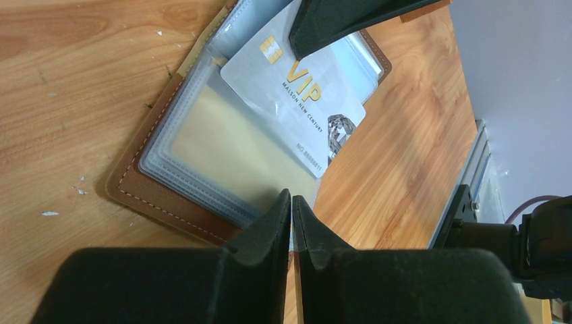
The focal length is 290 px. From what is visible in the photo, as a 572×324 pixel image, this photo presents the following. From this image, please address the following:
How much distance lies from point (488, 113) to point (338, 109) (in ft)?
1.68

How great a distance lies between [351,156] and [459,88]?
0.34 meters

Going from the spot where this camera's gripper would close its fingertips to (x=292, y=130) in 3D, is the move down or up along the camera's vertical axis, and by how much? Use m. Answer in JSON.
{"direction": "up", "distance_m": 0.037}

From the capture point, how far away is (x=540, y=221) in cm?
28.4

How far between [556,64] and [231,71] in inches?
21.99

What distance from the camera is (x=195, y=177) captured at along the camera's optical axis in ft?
0.39

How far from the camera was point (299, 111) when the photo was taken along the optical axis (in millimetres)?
157

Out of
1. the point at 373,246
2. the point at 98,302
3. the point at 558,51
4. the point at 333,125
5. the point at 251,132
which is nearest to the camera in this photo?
the point at 98,302

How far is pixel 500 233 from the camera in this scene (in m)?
0.31

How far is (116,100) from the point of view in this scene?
112 millimetres

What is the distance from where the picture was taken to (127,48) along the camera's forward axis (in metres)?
0.12

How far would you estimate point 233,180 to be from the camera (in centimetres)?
13.1

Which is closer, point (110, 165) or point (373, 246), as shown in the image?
point (110, 165)

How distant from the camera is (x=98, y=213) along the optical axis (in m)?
0.10

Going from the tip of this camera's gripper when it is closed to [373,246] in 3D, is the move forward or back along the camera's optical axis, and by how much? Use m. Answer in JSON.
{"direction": "forward", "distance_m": 0.084}

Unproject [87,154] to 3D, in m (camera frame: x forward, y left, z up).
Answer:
(0.103, 0.073, 0.004)

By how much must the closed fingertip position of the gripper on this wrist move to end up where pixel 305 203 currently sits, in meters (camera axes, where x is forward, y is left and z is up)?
(-0.019, -0.007, 0.001)

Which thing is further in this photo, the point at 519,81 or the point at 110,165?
the point at 519,81

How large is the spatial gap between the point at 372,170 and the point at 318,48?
0.13 meters

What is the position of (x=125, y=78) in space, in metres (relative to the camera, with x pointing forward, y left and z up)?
(0.114, 0.066, 0.034)

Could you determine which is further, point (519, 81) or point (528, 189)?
point (528, 189)

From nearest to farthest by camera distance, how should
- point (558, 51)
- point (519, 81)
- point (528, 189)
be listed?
point (558, 51), point (519, 81), point (528, 189)

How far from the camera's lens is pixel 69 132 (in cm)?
10.0

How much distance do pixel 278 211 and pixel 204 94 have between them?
5.9 centimetres

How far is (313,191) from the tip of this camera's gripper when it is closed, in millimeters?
26

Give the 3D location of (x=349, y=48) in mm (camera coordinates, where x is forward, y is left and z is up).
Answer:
(169, -34, 68)

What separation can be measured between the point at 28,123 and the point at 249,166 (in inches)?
3.18
